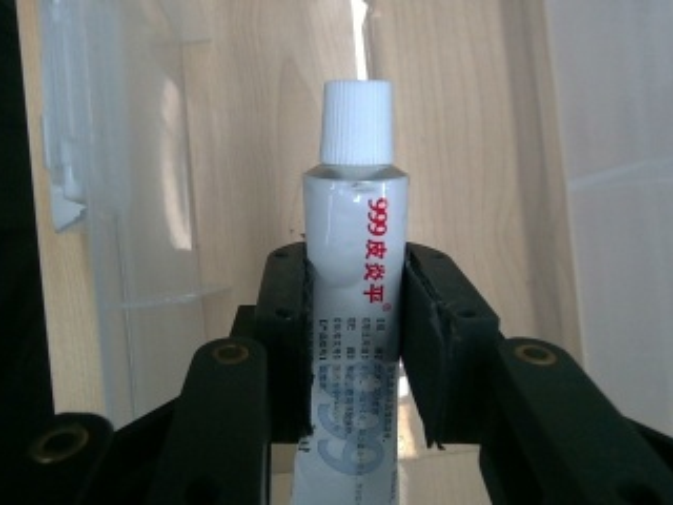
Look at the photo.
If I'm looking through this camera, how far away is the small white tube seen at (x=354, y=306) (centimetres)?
The depth is 9.2 cm.

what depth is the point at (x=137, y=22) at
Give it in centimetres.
Estimated at 21.9 cm.

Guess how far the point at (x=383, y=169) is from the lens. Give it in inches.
About 3.7 in from the camera.

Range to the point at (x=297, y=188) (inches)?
That's 8.8 in.

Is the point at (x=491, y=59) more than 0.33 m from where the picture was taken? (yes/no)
no

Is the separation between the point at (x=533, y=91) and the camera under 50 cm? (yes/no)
yes

